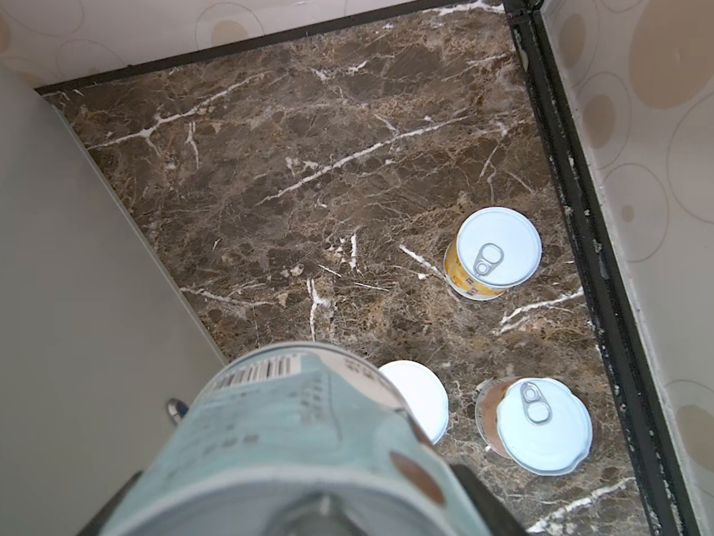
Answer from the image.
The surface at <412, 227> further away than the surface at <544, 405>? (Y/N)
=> Y
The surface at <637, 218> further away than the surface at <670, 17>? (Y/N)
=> Y
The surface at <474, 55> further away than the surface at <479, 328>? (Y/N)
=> Y
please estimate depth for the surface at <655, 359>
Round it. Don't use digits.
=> eighteen inches
